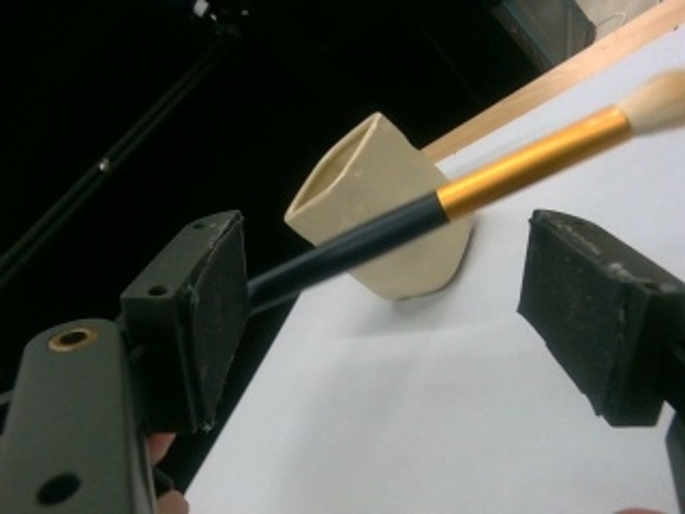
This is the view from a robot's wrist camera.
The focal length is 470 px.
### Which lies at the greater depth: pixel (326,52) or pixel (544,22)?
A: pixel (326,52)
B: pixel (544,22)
B

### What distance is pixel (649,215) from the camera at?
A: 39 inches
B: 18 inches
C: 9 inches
C

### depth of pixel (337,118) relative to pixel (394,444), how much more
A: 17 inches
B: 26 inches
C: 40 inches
C

